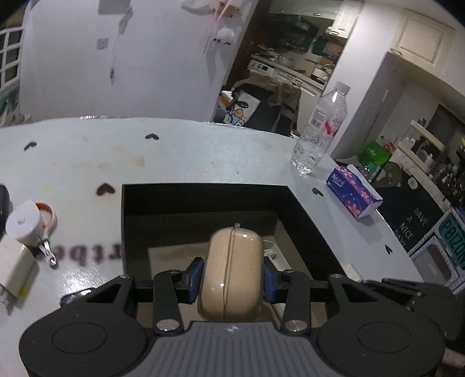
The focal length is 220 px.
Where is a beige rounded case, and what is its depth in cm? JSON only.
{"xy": [231, 295], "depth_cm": 11.0}
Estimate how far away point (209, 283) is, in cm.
11.5
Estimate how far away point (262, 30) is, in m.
2.33
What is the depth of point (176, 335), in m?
0.06
